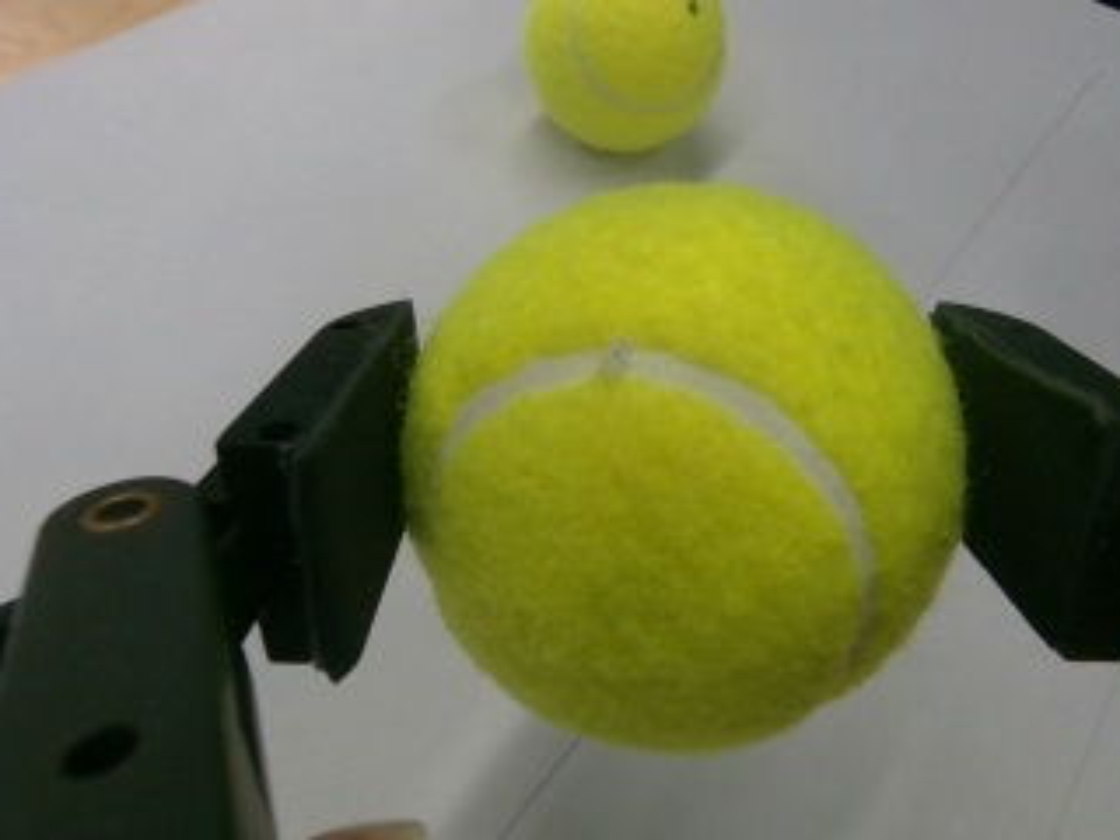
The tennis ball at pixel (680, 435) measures 6.6cm across.
